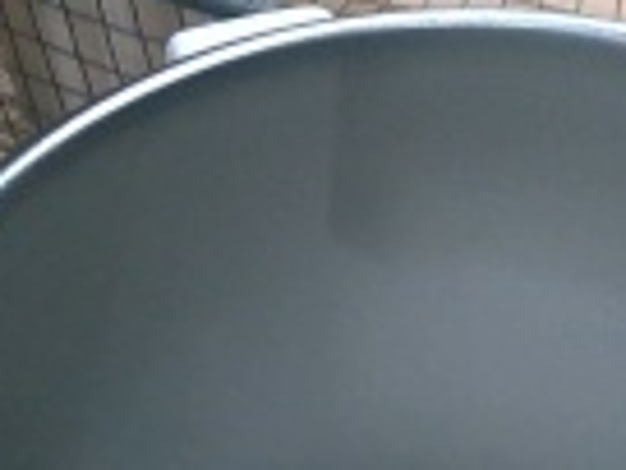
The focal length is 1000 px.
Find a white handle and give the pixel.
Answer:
(246, 29)

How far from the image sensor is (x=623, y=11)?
36.1 centimetres

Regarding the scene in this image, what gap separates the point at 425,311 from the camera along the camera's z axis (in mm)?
107

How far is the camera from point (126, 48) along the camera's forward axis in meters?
0.285

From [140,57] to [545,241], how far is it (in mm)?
206

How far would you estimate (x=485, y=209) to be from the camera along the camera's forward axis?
0.100 metres

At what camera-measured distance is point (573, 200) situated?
0.098 meters

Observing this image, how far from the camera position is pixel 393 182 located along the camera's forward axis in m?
0.099

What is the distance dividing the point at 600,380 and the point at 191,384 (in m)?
0.043

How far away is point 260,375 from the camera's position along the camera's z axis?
106 millimetres

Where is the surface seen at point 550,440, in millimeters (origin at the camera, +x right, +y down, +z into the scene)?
(27, 23, 110)

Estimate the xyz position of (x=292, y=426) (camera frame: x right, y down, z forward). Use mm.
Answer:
(-2, 21, 110)

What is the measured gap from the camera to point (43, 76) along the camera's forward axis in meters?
0.300
